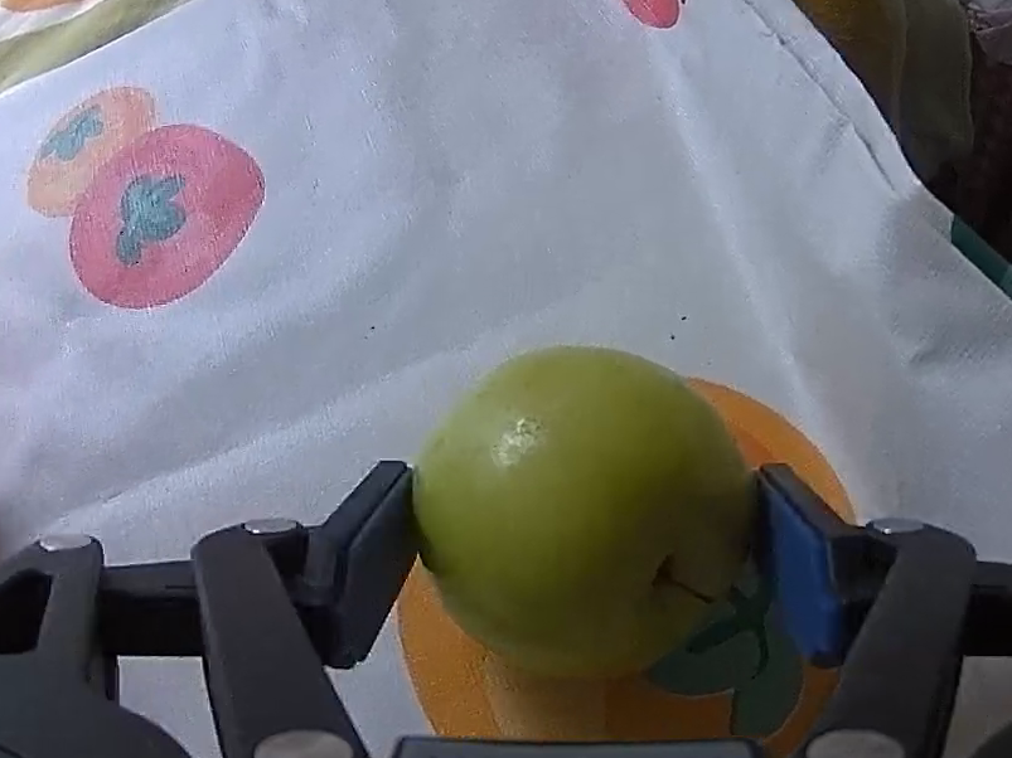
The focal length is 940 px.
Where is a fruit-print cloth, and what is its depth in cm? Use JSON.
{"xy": [202, 273], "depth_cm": 22.2}
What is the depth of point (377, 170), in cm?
23.3
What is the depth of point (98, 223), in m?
0.237
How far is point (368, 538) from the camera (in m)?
0.110
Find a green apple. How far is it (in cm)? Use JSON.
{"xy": [580, 500], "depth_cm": 11.7}
